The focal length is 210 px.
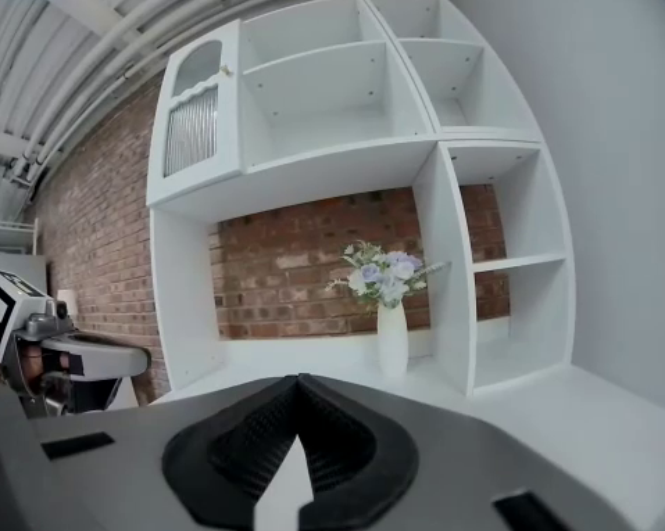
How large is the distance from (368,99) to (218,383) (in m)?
1.02

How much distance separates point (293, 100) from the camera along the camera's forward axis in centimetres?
56.7

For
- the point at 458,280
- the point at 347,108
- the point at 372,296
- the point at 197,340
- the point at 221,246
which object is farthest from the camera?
the point at 221,246

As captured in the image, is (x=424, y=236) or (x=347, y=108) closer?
(x=424, y=236)

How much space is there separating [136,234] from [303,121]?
97.6 cm

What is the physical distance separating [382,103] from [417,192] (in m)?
0.33

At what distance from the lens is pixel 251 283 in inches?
28.66

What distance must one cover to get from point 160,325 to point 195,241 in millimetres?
298

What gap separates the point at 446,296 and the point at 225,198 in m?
0.61

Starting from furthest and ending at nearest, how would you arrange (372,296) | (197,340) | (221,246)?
(221,246), (197,340), (372,296)

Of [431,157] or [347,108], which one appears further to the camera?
[347,108]

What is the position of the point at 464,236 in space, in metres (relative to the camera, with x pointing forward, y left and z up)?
(0.369, -0.248, 0.055)

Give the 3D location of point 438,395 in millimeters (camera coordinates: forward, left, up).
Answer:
(383, -231, -269)

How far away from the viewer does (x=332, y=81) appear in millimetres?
516

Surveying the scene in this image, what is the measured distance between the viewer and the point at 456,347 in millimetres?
418

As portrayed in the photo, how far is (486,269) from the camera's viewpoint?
1.186 ft

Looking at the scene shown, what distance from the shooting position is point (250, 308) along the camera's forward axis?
28.57 inches

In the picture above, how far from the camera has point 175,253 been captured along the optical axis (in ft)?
1.65

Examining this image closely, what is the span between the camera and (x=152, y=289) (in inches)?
30.40

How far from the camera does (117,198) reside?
32.12 inches

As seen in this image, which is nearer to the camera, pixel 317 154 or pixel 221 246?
pixel 317 154

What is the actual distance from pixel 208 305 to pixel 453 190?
0.75 meters

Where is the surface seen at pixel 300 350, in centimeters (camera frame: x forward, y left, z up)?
(62.0, 9.6, -26.7)
